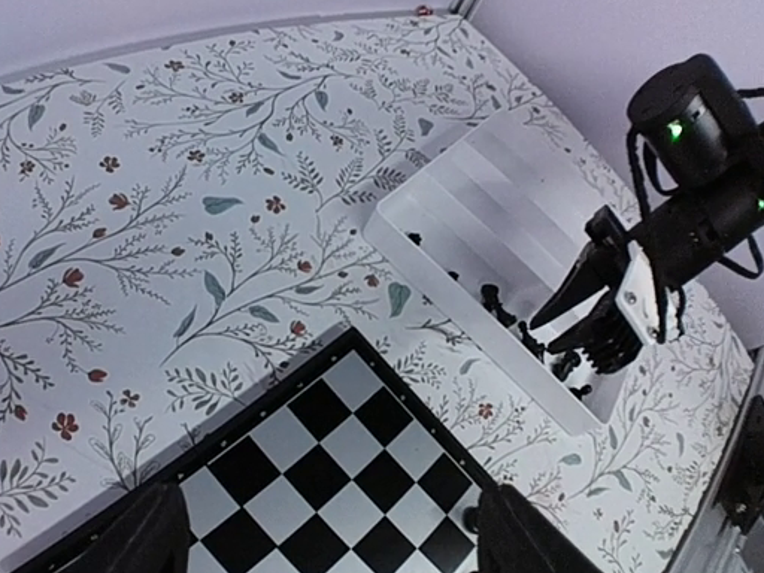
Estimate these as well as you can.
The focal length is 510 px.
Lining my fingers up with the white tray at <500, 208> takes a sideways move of 17.0 centimetres right.
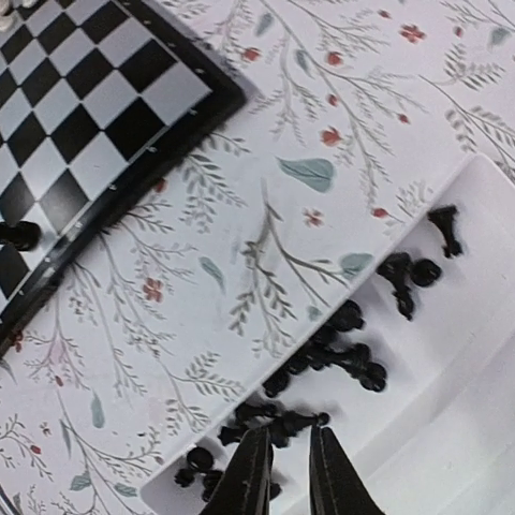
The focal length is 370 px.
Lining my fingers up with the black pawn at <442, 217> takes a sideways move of 8.5 centimetres right.
